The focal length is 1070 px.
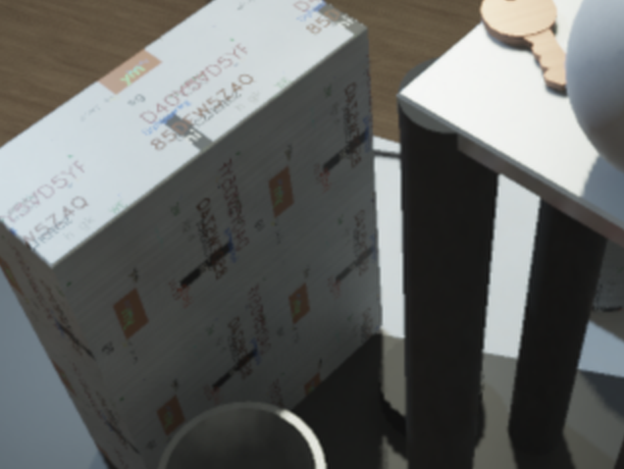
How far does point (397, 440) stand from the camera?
53.4 centimetres

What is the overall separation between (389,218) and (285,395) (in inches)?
5.53

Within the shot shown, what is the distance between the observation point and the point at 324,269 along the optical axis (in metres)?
0.495

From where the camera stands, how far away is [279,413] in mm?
430

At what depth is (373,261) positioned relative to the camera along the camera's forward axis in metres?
0.527

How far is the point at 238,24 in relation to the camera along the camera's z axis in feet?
1.383

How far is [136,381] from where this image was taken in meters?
0.429

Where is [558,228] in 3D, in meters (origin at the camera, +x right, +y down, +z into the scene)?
(0.089, -0.002, 0.387)

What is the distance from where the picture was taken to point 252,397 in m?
0.510

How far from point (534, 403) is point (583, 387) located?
0.232 feet

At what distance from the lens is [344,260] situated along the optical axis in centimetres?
50.4

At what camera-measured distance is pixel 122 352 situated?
1.347ft

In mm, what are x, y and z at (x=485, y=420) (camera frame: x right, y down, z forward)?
(88, 94, 536)

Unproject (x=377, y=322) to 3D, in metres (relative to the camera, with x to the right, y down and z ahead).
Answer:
(0.035, 0.047, 0.570)
